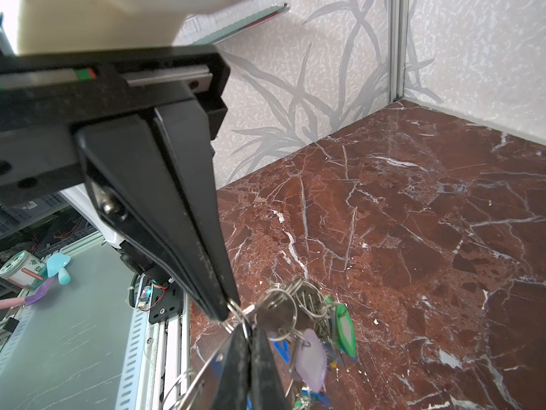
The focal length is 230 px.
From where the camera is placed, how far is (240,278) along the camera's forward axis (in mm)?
451

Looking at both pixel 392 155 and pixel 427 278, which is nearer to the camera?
pixel 427 278

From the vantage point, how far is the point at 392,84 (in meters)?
0.759

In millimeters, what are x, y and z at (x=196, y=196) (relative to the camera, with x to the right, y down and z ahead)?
(-30, -3, 85)

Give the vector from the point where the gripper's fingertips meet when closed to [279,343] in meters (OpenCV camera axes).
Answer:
(0.015, 0.012, 0.020)

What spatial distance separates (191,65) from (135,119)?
4.4 cm

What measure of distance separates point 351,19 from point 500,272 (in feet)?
2.059

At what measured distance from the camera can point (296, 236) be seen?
48.5 cm

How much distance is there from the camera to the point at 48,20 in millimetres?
58

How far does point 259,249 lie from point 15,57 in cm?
45.0

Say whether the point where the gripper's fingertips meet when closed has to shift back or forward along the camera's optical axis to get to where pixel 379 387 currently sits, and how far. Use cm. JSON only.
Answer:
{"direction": "forward", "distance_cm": 19.7}

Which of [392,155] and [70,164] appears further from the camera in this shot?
[392,155]

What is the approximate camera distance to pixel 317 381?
4.85 inches

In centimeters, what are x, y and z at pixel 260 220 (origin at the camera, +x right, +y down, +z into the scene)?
(-3.4, 3.5, 55.2)

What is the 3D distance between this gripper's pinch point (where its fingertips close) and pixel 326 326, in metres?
0.068

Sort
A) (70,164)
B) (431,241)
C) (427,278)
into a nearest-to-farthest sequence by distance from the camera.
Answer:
(70,164), (427,278), (431,241)

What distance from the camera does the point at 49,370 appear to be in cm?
41.8

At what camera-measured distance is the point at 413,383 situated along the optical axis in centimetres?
28.7

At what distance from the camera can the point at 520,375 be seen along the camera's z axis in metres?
0.273

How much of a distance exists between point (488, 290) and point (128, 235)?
42.6 cm

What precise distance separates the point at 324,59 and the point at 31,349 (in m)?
1.006

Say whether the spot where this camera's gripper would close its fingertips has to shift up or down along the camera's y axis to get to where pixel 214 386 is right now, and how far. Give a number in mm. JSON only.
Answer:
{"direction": "down", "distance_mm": 42}

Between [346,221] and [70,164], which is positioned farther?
[346,221]

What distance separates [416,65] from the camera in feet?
2.267

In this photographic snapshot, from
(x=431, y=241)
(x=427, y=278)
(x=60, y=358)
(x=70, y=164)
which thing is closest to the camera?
(x=70, y=164)

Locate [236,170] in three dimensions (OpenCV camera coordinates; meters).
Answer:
(-0.127, -0.109, 0.777)
